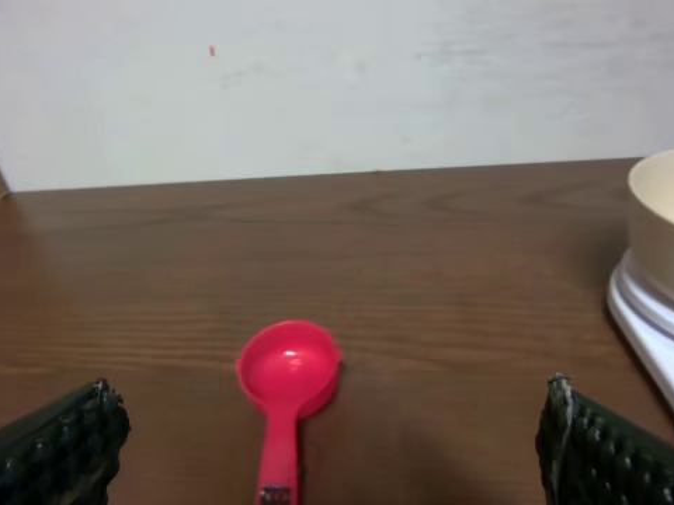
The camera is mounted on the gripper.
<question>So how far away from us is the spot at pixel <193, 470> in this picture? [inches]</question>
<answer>The spot at pixel <193, 470> sits about 10.3 in away.</answer>
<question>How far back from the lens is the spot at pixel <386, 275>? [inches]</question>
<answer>The spot at pixel <386, 275> sits about 16.0 in away.</answer>
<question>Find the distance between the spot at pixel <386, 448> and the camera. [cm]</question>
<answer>26.3 cm from the camera.</answer>
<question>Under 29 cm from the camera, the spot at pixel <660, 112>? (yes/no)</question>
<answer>No</answer>
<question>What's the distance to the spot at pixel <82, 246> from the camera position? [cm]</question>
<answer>The camera is 50.4 cm from the spot at pixel <82, 246>.</answer>
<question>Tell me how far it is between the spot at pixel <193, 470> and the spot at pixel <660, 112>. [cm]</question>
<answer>Somewhere around 63.0 cm.</answer>
